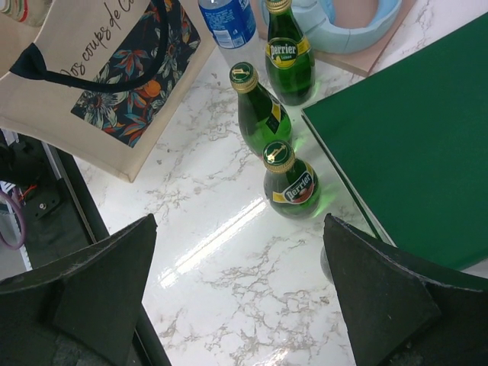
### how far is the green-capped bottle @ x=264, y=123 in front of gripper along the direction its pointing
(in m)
0.199m along the approach axis.

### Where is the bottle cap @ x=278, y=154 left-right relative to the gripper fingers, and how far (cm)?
It's 3.4cm to the right.

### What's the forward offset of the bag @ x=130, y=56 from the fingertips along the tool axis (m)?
0.321m or so.

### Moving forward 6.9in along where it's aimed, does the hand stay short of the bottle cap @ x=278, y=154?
no

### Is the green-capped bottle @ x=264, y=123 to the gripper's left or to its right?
The green-capped bottle @ x=264, y=123? right.

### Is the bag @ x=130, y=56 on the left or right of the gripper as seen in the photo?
Left!

